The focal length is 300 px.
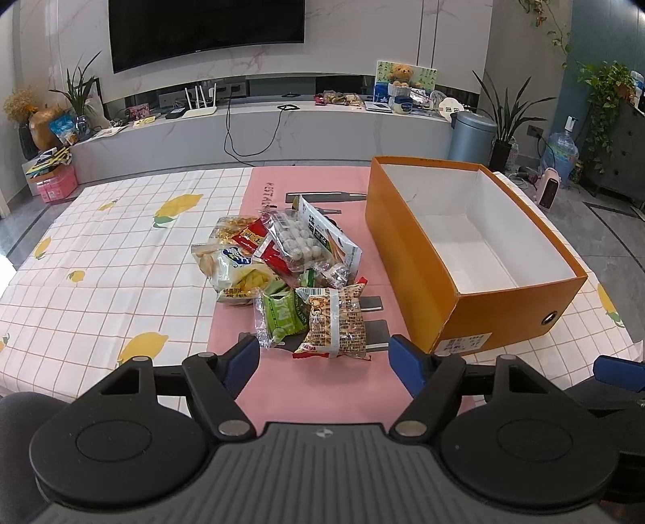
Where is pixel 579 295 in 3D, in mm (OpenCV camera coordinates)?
(448, 45, 385)

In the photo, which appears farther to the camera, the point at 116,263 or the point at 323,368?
the point at 116,263

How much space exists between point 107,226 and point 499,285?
2.365 feet

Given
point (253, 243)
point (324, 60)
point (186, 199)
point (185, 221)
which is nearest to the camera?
point (253, 243)

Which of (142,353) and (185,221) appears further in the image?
(185,221)

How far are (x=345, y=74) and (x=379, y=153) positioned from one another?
0.55 m

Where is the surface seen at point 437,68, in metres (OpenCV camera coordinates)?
(0.714, -1.263, 1.481)

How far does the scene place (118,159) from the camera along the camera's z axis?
147.4 cm

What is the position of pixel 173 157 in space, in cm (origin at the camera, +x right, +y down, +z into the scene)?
(-89.5, -66.5, 153.6)

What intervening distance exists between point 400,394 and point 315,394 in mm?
87

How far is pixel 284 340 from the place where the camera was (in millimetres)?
323

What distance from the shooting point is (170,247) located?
445mm

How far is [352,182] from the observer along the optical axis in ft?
2.01

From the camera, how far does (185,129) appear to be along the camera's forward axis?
4.693 ft

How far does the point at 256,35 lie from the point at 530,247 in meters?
1.65

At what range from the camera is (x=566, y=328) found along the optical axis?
33.9 cm

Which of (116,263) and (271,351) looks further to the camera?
(116,263)

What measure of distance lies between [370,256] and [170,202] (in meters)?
0.41

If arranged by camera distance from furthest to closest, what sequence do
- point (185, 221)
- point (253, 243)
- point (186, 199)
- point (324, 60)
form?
point (324, 60)
point (186, 199)
point (185, 221)
point (253, 243)

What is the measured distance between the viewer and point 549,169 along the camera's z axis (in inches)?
53.45

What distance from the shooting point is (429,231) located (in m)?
0.49

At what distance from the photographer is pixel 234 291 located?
33.5cm

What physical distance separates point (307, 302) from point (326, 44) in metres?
1.71
